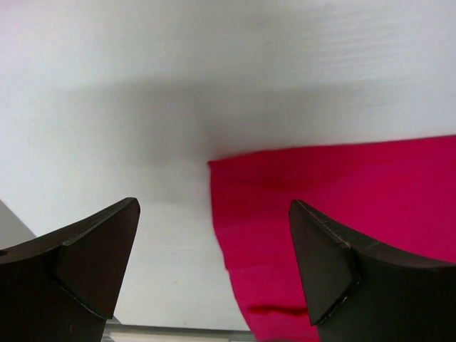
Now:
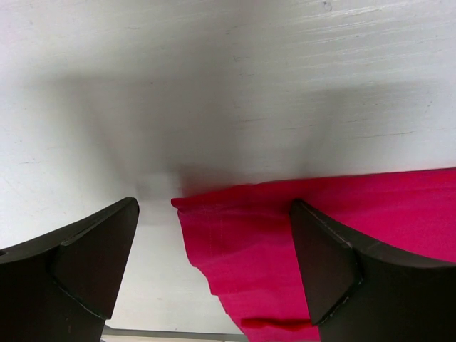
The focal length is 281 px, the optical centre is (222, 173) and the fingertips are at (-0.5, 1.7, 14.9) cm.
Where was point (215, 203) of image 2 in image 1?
[241, 167]
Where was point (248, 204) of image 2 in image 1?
[268, 170]
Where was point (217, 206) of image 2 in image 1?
[242, 171]
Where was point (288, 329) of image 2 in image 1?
[293, 315]
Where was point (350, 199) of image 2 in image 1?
[358, 165]
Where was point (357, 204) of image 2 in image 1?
[361, 169]
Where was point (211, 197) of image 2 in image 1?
[239, 159]
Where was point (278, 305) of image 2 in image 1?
[286, 288]
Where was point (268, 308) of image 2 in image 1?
[276, 293]
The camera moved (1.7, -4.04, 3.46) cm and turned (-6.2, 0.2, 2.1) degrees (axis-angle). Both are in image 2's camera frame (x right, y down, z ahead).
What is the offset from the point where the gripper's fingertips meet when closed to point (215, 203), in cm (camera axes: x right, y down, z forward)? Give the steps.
Match in image 1: (241, 167)
Lens distortion: small
Corrected for the turn = (241, 167) rotated by (6.2, -0.2, -2.1) degrees = (239, 136)
Parallax in y = 136 − 203 = -67 px
Pixels from centre = 136 − 173 = -37 px
Depth = (focal length × move down − pixels from centre × move ahead) / parallax = (281 × (-4.04) − (-37) × 3.46) / (-67) = (-1135.24 − (-128.02)) / (-67) = -1007.22 / (-67) = 15.0 cm
Right of the camera = (x − centre x) × depth / focal length = (215 − 222) × 15.0 / 281 = -0.4 cm
Down from the camera = (y − centre y) × depth / focal length = (203 − 173) × 15.0 / 281 = 1.6 cm
Offset = (right, down, depth) − fingertips = (-0.4, 1.6, 15.0) − (-0.5, 1.7, 14.9) = (0.1, -0.1, 0.1) cm
Between the fingers? yes
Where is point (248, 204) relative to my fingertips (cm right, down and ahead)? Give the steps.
Match in image 1: (268, 170)
Lens distortion: small
Corrected for the turn = (268, 170) rotated by (6.2, -0.2, -2.1) degrees = (267, 138)
Parallax in y = 138 − 204 = -66 px
Pixels from centre = 138 − 173 = -35 px
Depth = (focal length × move down − pixels from centre × move ahead) / parallax = (281 × (-4.04) − (-35) × 3.46) / (-66) = (-1135.24 − (-121.1)) / (-66) = -1014.14 / (-66) = 15.4 cm
Right of the camera = (x − centre x) × depth / focal length = (248 − 222) × 15.4 / 281 = 1.4 cm
Down from the camera = (y − centre y) × depth / focal length = (204 − 173) × 15.4 / 281 = 1.7 cm
Offset = (right, down, depth) − fingertips = (1.4, 1.7, 15.4) − (-0.5, 1.7, 14.9) = (1.9, 0.0, 0.5) cm
Between the fingers? yes
